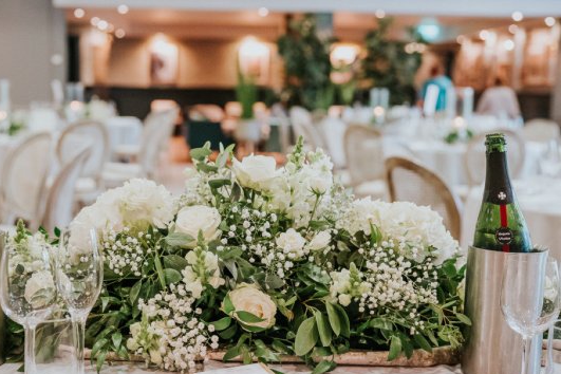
What distance separates the table runner of flowers from the camera in m? Leave out the unit. 1.67
What is the depth value of the silver ice bucket at 490,322 in m? Leave out the unit. 1.60
Say the depth of the wine glass at 79,292. (Unit: m) Leave out the unit. 1.52
What's the range from the camera to point 242,174 in m? Leave out the unit. 1.68
Find the depth of the champagne bottle at 500,205. (Unit: m) Leave out the unit. 1.64
what depth is point 429,351 at
(Unit: m) Leave out the unit. 1.64
Please tell me the depth of point 111,323 as seen from the camera. (Unit: m) Leave out the unit. 1.65
Estimate depth: point 154,292. (Unit: m) Leave out the unit. 1.65
